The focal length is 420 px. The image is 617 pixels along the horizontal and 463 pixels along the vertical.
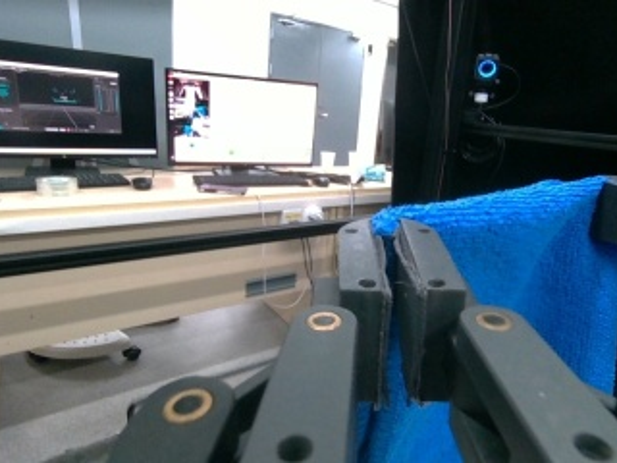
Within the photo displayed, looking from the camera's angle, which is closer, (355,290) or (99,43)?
(355,290)

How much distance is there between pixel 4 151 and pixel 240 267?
0.84m

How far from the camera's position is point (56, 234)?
3.858 ft

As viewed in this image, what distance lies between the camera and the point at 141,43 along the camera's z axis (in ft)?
5.67

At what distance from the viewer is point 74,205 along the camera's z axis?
3.982 feet

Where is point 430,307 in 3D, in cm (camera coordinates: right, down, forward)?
(2.3, 1.4, 7.6)

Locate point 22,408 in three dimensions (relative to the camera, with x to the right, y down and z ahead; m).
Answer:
(-0.963, 0.598, 1.489)

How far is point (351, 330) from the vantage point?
6.8 centimetres

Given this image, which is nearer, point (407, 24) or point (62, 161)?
point (407, 24)

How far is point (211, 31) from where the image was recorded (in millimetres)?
3380

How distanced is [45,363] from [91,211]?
0.89 meters

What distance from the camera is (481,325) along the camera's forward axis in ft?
0.22

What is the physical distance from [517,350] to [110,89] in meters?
1.71

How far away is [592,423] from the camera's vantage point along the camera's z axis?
0.05 meters

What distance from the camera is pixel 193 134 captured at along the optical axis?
1.66 metres

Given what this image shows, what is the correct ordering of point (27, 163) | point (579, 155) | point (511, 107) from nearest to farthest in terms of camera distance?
1. point (579, 155)
2. point (511, 107)
3. point (27, 163)

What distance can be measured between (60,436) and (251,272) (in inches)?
30.61

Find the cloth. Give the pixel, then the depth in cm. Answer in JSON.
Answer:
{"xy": [533, 261], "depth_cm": 16.0}
